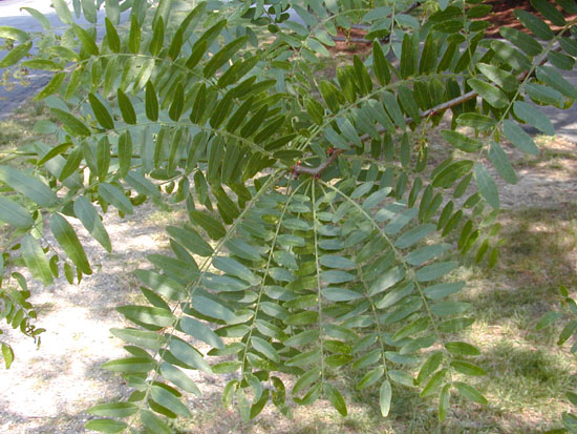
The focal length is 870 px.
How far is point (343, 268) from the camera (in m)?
0.57
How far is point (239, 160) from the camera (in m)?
0.56
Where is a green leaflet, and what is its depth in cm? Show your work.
Position in the image: (487, 185)
Opposite edges: (475, 163), (497, 208)
Size in pixels = √((497 − 475)² + (208 − 163)²) = 50 px
Physical size ≈ 3.0 cm
Depth = focal length × physical size / size in pixels = 870 × 3.0 / 50 = 52.2 cm
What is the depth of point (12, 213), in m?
0.47
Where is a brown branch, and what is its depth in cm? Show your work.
Position in the image: (408, 120)
Opposite edges: (295, 174), (559, 50)
Size in pixels = √((559 − 295)² + (174 − 50)²) = 292 px
Physical size ≈ 20.5 cm
Depth = focal length × physical size / size in pixels = 870 × 20.5 / 292 = 61.1 cm
